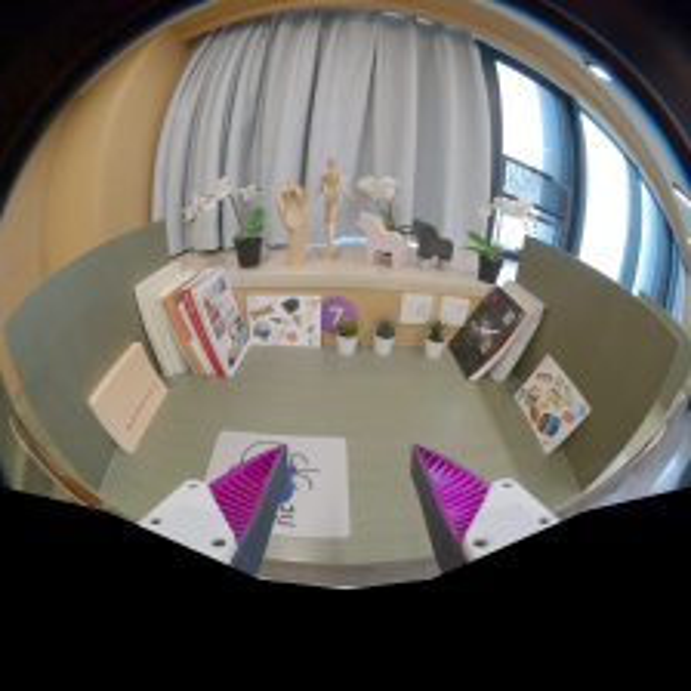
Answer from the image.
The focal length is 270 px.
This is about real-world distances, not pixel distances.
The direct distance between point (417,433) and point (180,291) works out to 606 mm.
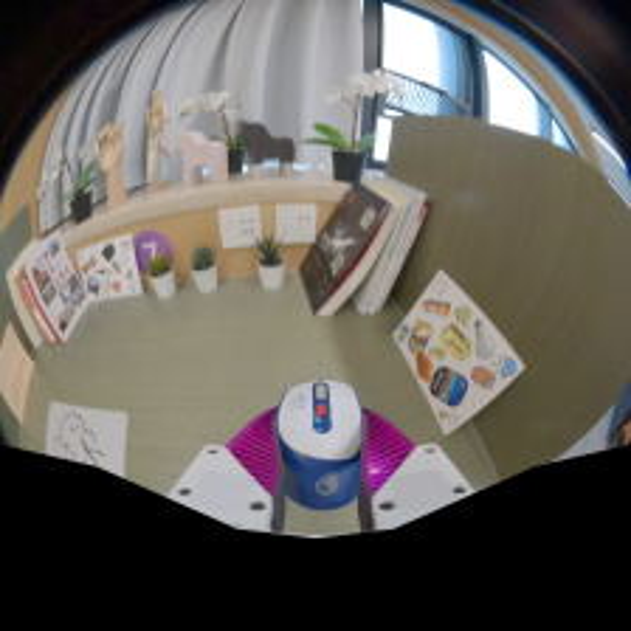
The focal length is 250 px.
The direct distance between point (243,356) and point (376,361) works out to 213 mm.
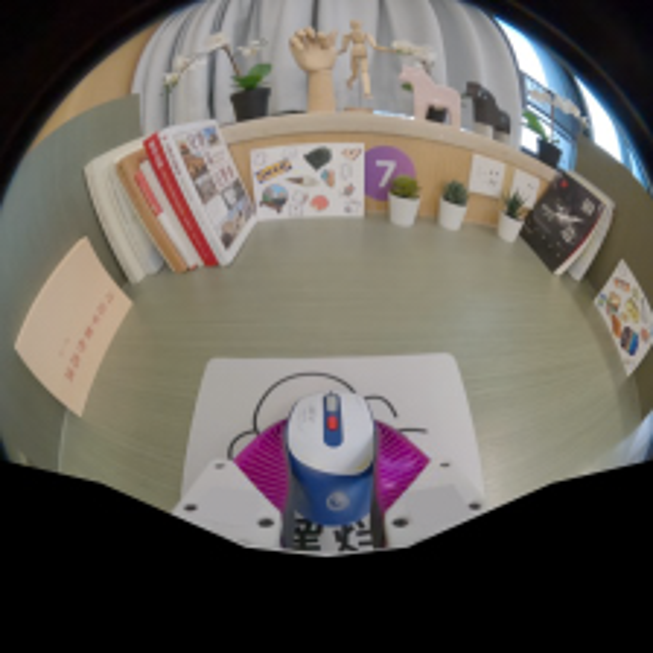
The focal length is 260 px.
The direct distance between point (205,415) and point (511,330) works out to 364 mm.
